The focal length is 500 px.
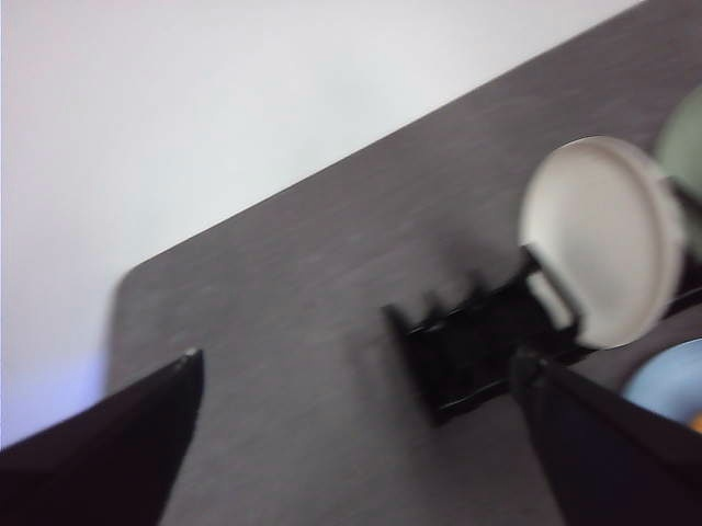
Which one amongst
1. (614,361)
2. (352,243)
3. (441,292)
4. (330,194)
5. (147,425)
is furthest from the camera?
(330,194)

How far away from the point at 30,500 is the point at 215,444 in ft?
1.986

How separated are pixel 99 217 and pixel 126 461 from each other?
79.2 centimetres

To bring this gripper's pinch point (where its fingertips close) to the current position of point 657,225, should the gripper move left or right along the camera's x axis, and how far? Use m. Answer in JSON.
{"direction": "right", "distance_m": 0.253}

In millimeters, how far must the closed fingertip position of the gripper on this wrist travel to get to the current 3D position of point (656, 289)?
390

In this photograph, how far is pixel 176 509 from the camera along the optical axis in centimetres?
59.1

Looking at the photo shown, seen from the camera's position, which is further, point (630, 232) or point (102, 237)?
point (102, 237)

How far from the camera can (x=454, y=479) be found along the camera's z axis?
0.495 metres

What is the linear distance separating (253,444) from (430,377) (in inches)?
9.57

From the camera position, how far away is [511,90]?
84.8cm

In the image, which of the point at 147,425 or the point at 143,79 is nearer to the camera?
the point at 147,425

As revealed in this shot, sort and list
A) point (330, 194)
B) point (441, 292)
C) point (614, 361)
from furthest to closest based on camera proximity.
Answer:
point (330, 194)
point (441, 292)
point (614, 361)

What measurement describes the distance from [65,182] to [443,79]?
0.601 metres

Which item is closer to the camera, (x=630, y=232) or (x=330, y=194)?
(x=630, y=232)

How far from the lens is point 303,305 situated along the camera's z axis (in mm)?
723

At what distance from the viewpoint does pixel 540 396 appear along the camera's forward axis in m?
0.114

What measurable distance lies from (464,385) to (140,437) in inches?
18.29

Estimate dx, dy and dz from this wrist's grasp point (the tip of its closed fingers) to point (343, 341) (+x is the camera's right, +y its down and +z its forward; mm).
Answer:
(-20, 76, 522)

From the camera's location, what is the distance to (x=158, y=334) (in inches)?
31.58

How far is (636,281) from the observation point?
0.453m

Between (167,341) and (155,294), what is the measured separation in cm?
12.4

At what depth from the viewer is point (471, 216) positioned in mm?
710

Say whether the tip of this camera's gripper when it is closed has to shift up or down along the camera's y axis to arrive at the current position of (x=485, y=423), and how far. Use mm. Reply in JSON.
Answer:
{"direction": "down", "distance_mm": 139}

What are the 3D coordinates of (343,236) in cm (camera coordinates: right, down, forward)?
(-2.4, -4.3, 78.3)

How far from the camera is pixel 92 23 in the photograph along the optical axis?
0.601 m

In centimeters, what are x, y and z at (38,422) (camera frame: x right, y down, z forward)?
(-66.9, 33.3, 104.4)

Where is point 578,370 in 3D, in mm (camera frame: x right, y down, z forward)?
(228, 112, 522)
